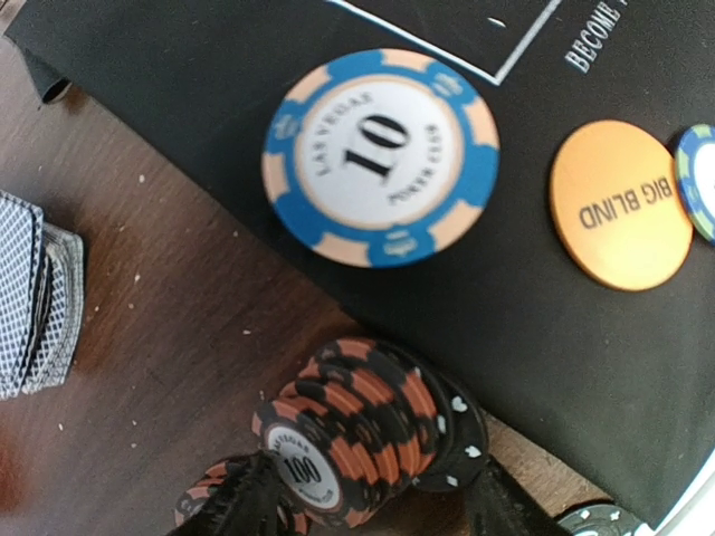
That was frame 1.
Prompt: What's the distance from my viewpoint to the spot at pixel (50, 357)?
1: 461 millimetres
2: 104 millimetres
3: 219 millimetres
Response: 2

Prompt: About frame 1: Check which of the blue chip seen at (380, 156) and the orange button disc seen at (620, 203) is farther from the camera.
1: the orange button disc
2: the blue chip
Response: 1

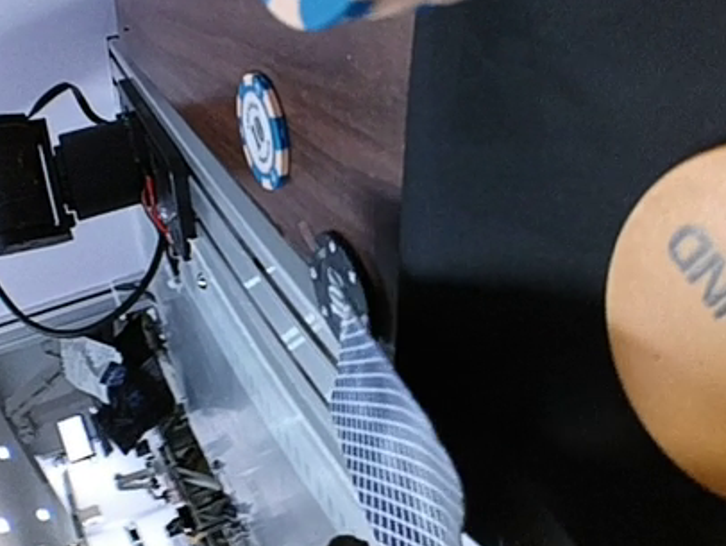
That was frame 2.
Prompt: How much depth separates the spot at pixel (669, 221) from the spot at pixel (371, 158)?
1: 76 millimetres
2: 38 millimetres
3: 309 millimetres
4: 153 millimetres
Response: 1

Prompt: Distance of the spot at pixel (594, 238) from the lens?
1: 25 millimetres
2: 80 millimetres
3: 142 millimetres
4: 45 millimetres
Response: 2

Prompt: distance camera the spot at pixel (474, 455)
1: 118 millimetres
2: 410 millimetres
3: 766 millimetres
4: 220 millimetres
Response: 1

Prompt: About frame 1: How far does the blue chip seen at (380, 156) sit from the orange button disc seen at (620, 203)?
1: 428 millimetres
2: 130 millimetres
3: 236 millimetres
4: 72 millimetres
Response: 4

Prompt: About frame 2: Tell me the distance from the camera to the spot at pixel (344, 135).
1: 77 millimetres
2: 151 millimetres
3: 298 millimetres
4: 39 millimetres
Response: 2

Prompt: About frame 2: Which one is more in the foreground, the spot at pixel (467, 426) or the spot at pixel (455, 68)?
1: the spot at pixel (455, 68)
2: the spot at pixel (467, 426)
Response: 1

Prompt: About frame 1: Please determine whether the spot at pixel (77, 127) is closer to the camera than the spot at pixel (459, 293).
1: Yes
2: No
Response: 2

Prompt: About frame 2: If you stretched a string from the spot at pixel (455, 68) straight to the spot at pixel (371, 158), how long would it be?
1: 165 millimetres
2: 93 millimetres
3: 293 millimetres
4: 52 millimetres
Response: 4

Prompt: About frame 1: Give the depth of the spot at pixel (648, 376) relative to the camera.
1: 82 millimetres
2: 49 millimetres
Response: 1

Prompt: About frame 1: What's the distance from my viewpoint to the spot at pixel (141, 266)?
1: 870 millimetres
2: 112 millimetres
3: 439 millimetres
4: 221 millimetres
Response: 2

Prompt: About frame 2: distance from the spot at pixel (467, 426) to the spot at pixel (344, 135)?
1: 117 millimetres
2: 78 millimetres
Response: 2

